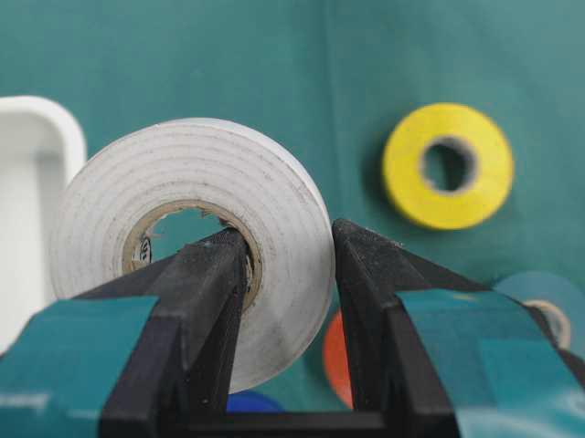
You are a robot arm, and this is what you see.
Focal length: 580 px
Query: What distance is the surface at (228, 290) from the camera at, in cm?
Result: about 12.4 centimetres
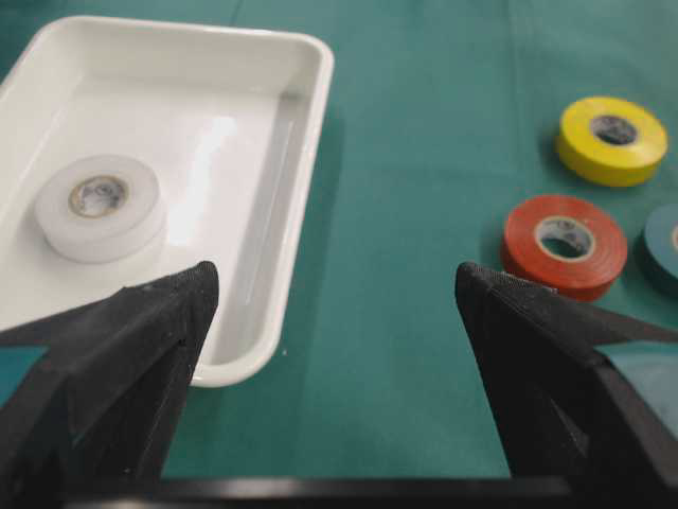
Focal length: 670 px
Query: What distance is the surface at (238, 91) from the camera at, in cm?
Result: about 52.7 centimetres
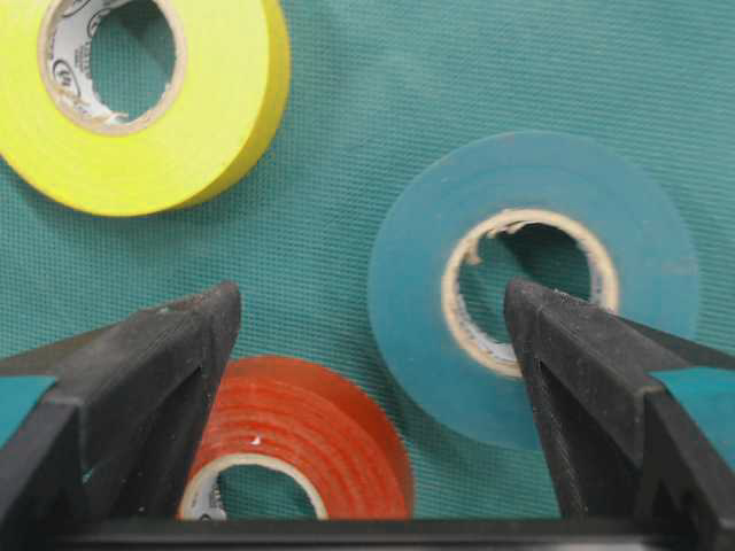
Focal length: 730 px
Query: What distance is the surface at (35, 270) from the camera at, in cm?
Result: about 20.0 centimetres
